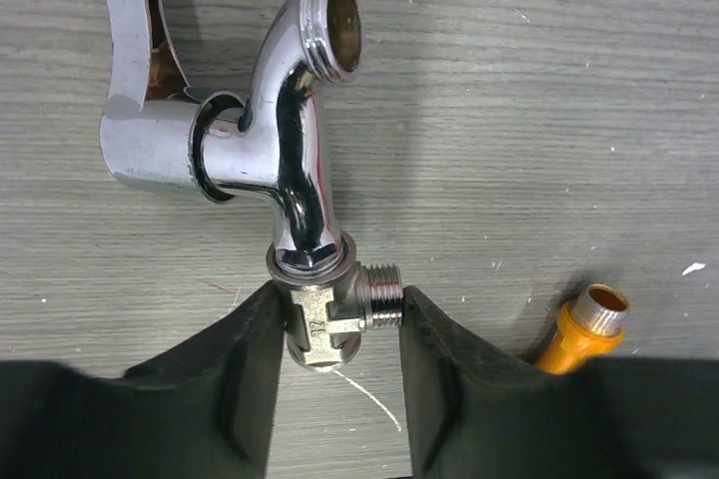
Query: Which direction should the silver fitting near <347, 301> be nudged, left or right, to bring it sideways toward the silver faucet near <209, 145> in the picture? Format: JSON
Result: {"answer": "left"}
Query: Cropping in from just one edge, from which edge, top or bottom, would the silver faucet near <209, 145> survive longer than the silver fitting near <347, 301>? Format: JSON
Result: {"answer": "bottom"}
Query: Turn the picture a quarter turn clockwise: would the silver faucet near <209, 145> be below or above the silver fitting near <347, 301>? Format: JSON
Result: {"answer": "above"}
